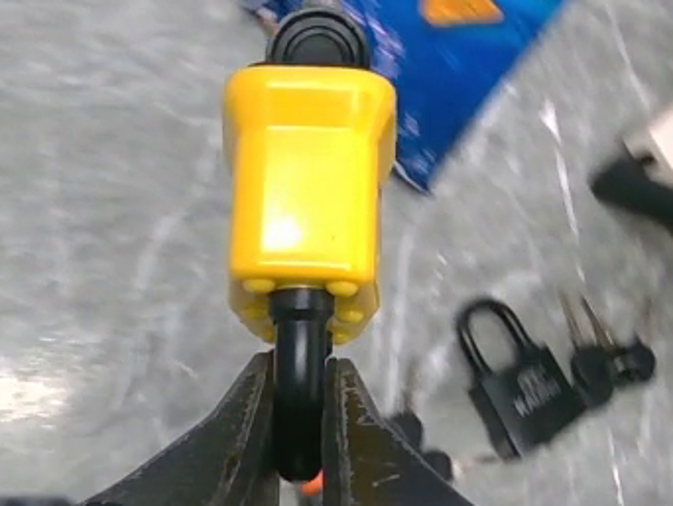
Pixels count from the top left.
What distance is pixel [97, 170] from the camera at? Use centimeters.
39.5
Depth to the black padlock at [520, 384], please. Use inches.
16.7
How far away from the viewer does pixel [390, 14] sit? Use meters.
0.439
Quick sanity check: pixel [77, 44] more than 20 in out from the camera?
nope
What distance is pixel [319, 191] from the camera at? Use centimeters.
11.6
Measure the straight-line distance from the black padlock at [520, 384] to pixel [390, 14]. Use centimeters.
22.0
